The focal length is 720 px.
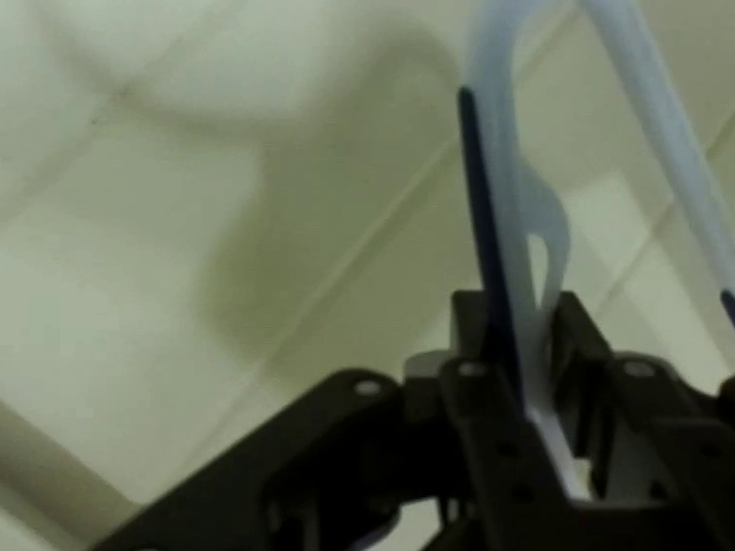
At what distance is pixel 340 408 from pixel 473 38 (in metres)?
0.181

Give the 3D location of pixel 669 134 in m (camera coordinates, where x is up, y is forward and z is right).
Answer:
(0.058, 0.290, 0.123)

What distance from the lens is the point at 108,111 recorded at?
205mm

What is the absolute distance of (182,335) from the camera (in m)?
0.209

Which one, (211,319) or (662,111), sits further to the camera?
(662,111)

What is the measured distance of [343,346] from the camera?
22.9 cm

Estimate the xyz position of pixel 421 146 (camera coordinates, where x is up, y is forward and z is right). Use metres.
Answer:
(0.044, 0.245, 0.018)

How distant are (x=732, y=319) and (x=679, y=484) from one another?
0.777 ft

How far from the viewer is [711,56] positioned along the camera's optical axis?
30.2 cm

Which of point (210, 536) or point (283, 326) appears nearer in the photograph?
point (210, 536)

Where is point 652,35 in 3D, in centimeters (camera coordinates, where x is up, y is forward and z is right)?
(9.7, 28.9, 11.6)

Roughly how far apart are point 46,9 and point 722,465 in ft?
0.652

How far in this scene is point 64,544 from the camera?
18.5 centimetres

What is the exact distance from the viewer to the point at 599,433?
13.4cm

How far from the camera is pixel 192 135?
0.703 feet

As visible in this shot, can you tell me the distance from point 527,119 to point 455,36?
0.040 meters

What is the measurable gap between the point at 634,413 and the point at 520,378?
3.7 cm

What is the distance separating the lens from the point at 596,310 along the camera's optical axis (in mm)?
273

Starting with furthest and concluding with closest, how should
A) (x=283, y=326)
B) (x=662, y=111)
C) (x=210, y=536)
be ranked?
(x=662, y=111) → (x=283, y=326) → (x=210, y=536)

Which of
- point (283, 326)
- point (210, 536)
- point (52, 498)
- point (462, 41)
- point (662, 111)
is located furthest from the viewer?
point (662, 111)

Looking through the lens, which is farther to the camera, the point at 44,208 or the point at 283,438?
the point at 44,208

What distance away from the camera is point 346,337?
230 millimetres

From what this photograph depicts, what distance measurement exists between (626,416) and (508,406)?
19 mm
